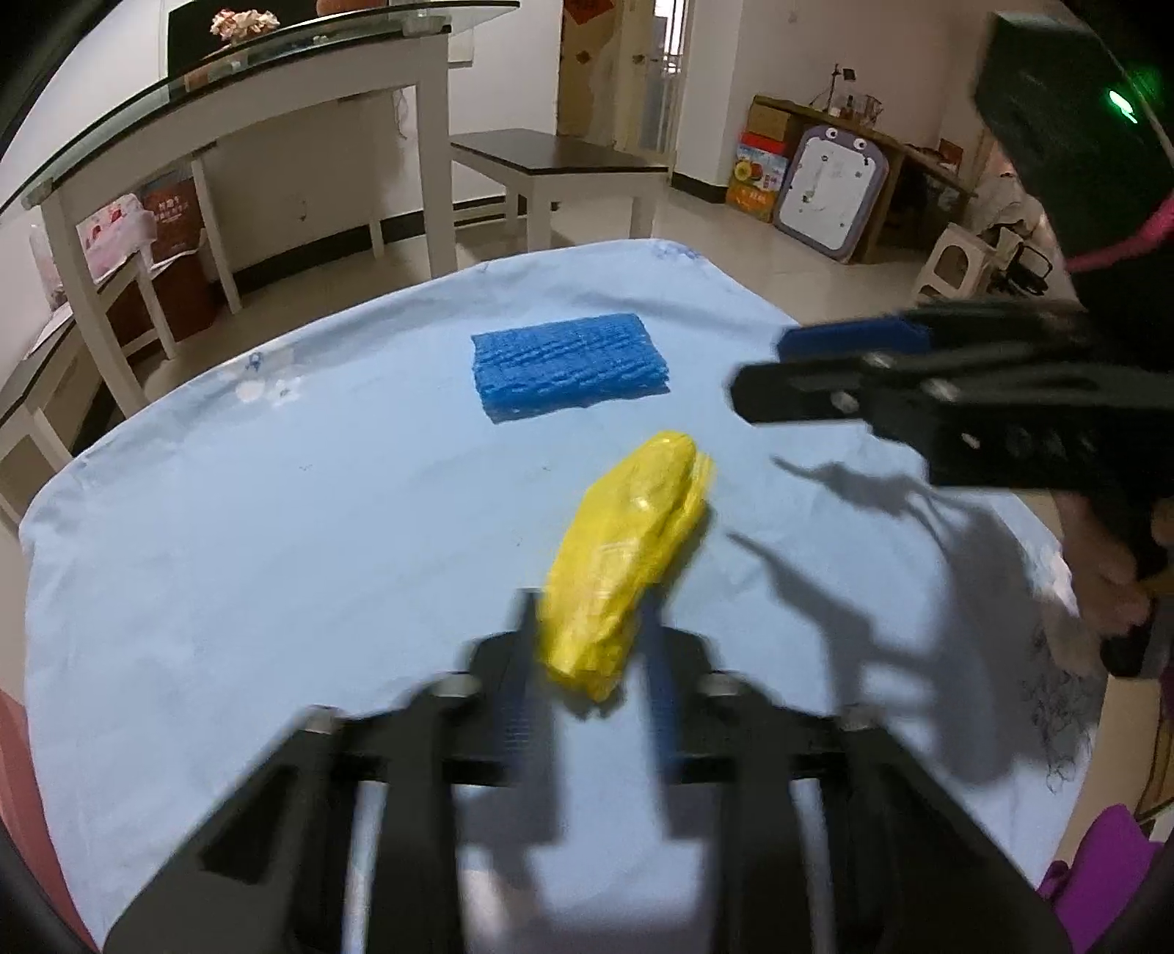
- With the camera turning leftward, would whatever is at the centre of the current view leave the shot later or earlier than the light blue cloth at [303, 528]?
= earlier
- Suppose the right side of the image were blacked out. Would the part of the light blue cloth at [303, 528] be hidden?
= no
